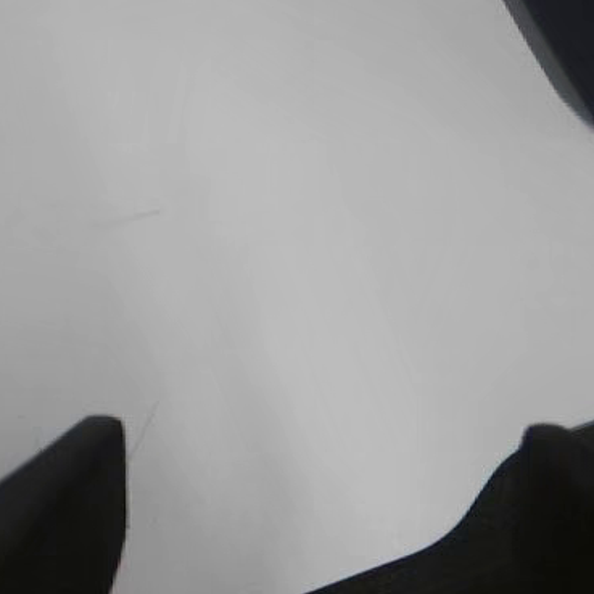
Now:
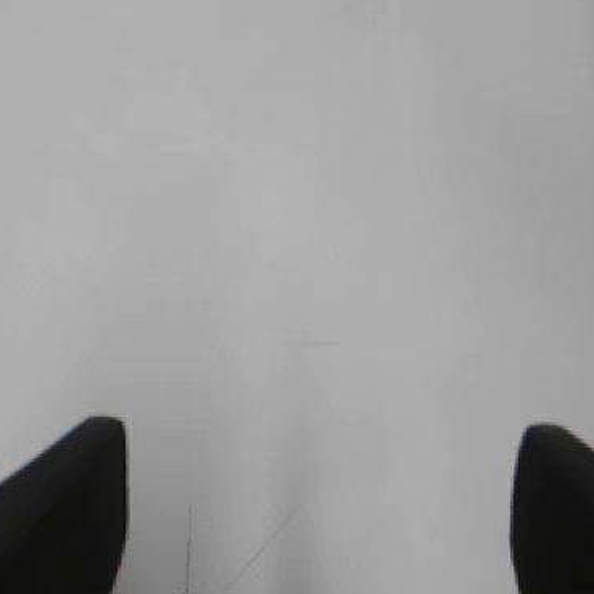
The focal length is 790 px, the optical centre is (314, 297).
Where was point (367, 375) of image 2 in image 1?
[213, 273]
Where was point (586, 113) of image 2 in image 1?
out of view
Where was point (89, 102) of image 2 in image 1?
out of view
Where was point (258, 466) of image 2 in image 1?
[119, 406]
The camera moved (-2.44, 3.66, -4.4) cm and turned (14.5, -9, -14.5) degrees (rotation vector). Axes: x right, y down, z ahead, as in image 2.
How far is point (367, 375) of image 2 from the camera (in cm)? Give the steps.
In image 1: (213, 273)
Lens distortion: small
Without the rotation = (213, 273) rotated by (-14.5, 9, 14.5) degrees = (320, 464)
Parallax in y = 464 - 375 = 89 px
Pixels from centre = 464 - 297 = 167 px
Depth = (focal length * move down - pixels from centre * move ahead) / parallax = (790 * 3.66 - 167 * (-4.4)) / 89 = (2891.4 - (-734.8)) / 89 = 3626.2 / 89 = 40.7 cm
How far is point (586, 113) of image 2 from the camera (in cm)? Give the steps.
In image 1: out of view, so can't triangulate
Estimated depth ~ 52.5 cm
